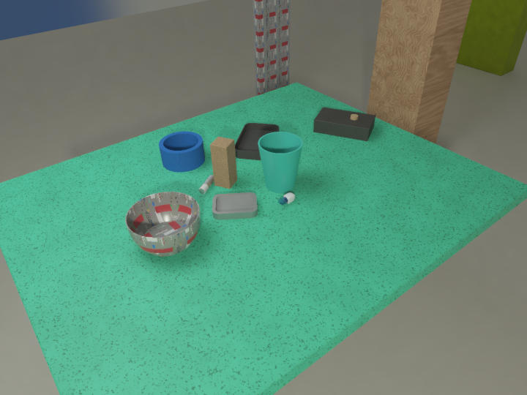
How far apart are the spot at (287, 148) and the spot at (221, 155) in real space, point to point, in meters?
0.14
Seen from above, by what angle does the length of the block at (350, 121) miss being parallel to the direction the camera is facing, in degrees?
66
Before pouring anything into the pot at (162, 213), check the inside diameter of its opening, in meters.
0.12
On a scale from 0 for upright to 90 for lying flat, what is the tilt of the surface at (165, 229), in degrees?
90
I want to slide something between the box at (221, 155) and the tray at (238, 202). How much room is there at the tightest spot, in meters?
0.03
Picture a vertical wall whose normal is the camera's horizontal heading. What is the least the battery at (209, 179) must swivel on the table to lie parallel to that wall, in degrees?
71
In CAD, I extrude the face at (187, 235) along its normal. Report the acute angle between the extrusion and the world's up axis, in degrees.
84
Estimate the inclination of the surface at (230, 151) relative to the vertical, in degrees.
0
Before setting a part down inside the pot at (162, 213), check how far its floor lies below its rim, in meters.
0.05
